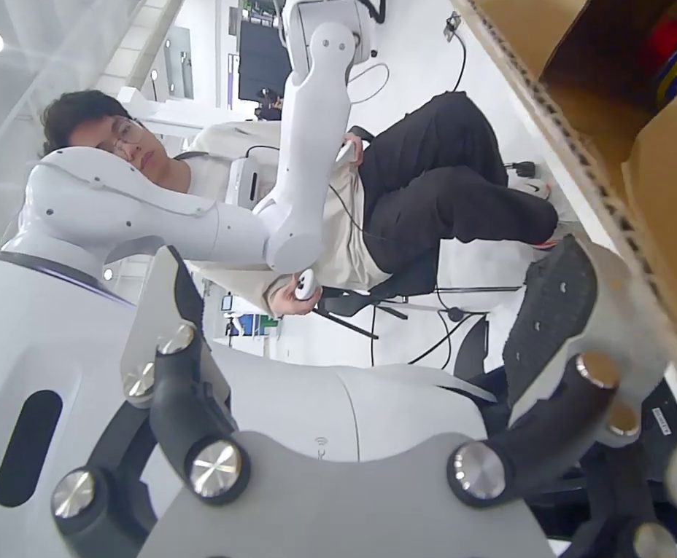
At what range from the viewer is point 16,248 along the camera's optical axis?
1.101ft

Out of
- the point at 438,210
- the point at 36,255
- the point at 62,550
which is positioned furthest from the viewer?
the point at 438,210

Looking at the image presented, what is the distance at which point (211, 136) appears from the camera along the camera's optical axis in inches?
35.78

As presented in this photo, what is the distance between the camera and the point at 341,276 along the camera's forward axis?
96.8cm

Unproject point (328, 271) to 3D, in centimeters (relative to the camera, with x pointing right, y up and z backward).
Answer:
(-3.9, 2.0, -96.1)

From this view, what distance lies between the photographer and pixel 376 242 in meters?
0.893

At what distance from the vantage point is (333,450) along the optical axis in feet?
1.156

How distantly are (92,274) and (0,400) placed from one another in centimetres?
16.7

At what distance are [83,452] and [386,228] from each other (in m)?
0.695

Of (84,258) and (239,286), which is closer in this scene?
(84,258)

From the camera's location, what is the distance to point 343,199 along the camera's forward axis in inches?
36.27

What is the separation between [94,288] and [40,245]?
8.5 centimetres

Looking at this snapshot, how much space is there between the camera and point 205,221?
0.468 m

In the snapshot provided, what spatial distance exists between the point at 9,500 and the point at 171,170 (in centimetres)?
75.8

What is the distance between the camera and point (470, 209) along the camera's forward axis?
28.31 inches

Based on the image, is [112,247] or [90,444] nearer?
[90,444]

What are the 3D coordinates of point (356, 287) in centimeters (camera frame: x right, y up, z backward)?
(3.8, -2.4, -100.0)

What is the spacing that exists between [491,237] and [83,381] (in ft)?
2.494

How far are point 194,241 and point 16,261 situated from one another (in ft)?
0.620

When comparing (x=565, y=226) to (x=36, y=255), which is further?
(x=565, y=226)

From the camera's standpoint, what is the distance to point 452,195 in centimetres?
70.8

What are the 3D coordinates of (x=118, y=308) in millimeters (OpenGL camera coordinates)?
(-197, -26, -322)

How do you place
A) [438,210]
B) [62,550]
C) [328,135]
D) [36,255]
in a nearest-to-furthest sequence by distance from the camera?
[62,550] → [36,255] → [328,135] → [438,210]
